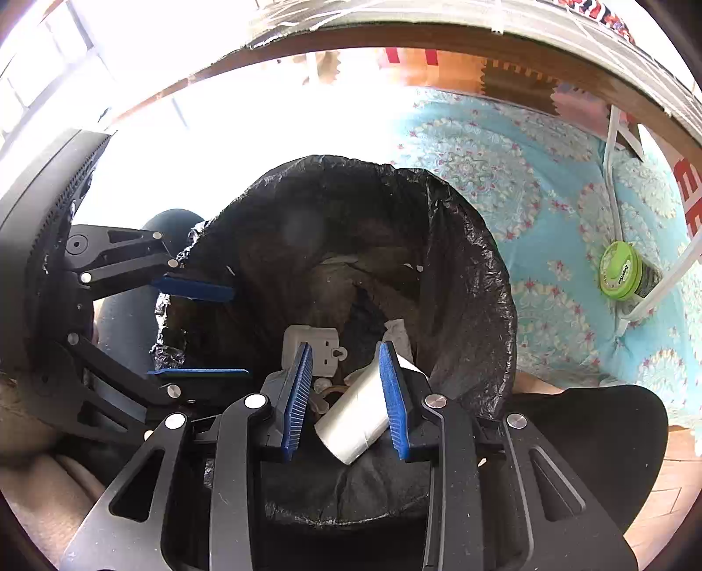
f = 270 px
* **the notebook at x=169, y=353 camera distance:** notebook not visible
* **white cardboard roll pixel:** x=360, y=413
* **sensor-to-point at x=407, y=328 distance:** 247 mm
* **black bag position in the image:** x=461, y=264
